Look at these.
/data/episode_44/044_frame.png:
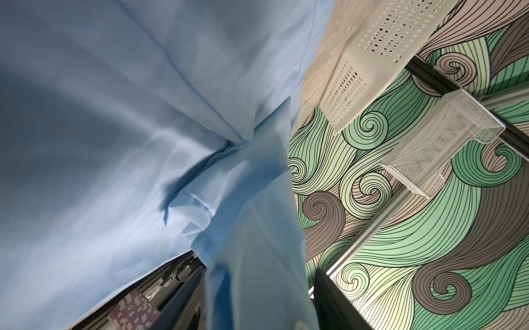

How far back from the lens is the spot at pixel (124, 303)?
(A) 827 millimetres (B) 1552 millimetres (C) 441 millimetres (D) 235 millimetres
D
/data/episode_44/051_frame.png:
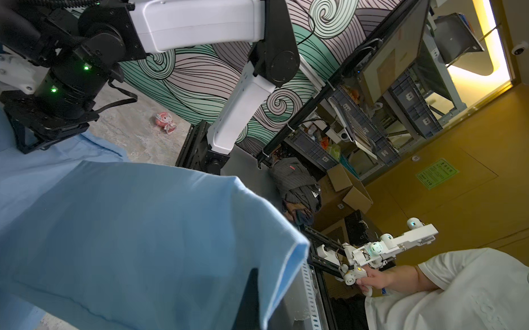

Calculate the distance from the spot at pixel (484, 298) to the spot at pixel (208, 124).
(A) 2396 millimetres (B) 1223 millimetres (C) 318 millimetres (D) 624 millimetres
B
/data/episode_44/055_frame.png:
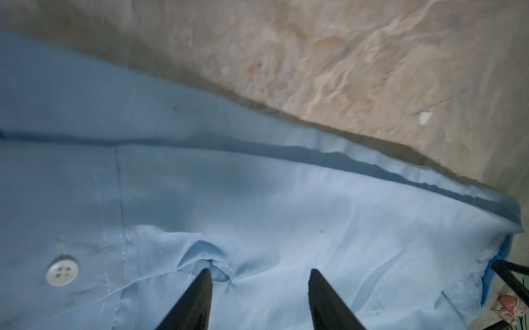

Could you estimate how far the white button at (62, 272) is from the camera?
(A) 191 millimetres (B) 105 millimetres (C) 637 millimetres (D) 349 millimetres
B
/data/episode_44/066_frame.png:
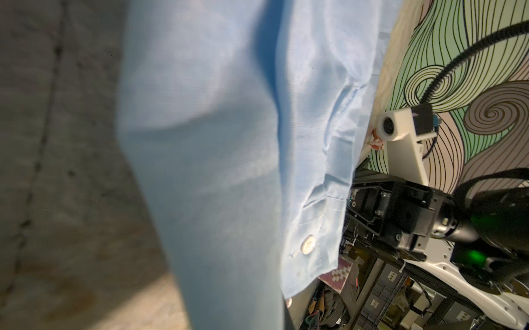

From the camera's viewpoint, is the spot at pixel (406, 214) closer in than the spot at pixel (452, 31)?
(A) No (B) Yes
B
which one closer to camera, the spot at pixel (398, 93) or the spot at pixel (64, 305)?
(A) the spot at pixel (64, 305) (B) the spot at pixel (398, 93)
A
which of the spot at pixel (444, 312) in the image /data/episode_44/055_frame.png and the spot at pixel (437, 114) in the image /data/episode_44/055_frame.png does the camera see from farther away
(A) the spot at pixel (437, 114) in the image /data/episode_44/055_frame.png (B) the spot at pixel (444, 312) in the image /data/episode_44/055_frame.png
B
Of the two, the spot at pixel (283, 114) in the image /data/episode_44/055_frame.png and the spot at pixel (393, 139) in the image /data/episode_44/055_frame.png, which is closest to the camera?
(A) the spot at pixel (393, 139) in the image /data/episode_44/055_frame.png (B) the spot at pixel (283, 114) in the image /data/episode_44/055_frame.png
B
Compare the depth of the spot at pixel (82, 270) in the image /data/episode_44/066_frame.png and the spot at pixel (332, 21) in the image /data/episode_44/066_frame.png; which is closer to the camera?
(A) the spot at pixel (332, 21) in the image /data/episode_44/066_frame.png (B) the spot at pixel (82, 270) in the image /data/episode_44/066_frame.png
B
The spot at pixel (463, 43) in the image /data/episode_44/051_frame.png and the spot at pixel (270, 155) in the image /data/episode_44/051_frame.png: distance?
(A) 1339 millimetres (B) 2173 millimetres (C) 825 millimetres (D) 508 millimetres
B
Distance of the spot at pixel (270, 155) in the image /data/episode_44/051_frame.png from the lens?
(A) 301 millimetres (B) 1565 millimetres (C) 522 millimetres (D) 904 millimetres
D
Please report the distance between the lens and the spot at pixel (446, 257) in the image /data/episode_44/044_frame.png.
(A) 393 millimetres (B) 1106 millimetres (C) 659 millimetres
C
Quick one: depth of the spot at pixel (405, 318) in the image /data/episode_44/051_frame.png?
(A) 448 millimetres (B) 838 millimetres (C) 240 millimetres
B
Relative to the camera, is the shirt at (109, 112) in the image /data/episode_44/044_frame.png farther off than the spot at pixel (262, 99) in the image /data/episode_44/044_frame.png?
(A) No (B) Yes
A
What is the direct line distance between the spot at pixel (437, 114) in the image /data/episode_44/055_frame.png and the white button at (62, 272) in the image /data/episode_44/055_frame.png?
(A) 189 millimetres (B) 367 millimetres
B
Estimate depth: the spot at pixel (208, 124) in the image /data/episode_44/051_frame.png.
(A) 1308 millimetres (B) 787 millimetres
B
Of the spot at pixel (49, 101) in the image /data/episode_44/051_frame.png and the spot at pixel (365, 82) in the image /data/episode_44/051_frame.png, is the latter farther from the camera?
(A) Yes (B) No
A
